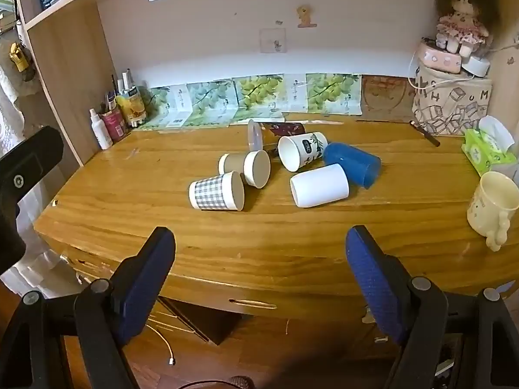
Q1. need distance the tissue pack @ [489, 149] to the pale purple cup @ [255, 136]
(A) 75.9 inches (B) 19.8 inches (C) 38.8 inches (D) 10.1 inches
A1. (B) 19.8 inches

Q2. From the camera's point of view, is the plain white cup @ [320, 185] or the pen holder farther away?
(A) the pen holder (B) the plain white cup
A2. (A) the pen holder

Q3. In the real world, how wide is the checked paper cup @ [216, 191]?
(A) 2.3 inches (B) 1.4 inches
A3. (A) 2.3 inches

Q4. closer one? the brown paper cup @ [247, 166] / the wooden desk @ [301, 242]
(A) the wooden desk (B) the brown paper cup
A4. (A) the wooden desk

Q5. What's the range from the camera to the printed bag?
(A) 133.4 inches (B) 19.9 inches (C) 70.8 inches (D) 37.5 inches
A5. (B) 19.9 inches

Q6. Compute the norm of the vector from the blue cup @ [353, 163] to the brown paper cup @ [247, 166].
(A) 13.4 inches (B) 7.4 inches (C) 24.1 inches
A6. (B) 7.4 inches

